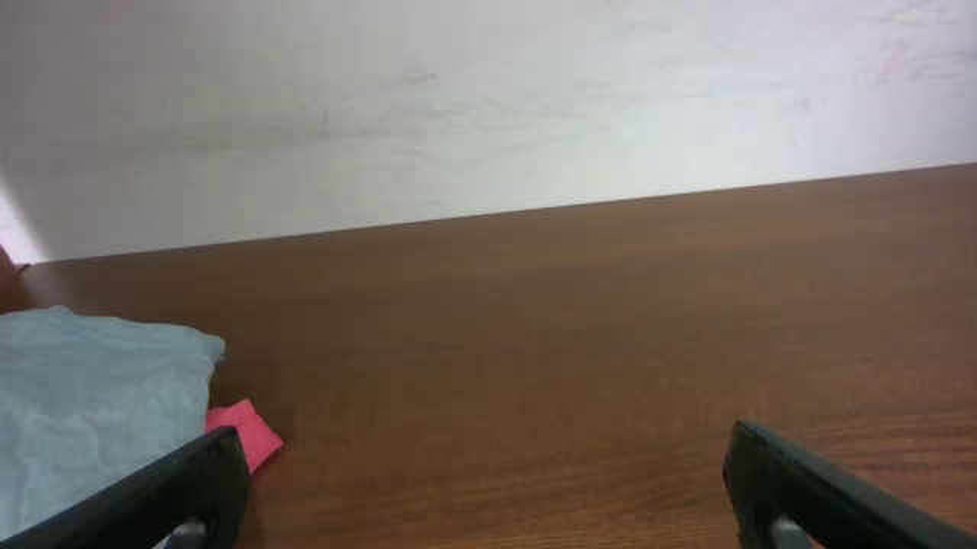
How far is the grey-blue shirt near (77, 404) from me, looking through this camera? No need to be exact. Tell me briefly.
About 0.27 m.
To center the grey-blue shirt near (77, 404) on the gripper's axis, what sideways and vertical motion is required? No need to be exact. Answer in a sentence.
It's 0.22 m left and 0.11 m down in the gripper's frame.
